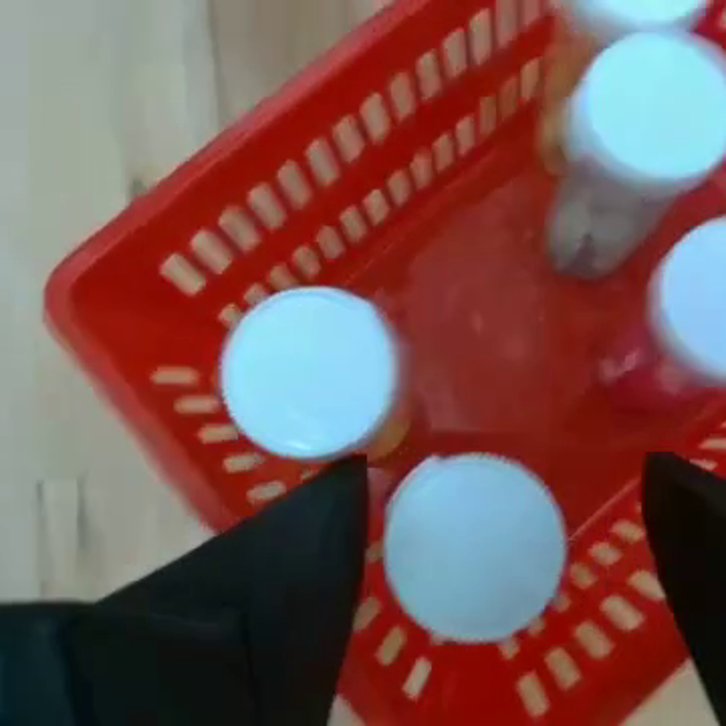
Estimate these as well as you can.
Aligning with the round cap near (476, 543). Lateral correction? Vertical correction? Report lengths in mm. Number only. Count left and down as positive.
[+6, +3]
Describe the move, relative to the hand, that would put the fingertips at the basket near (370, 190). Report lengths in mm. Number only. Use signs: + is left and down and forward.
[+29, -43, +58]
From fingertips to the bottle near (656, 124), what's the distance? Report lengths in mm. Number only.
64
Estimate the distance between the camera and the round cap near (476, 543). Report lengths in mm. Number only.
99
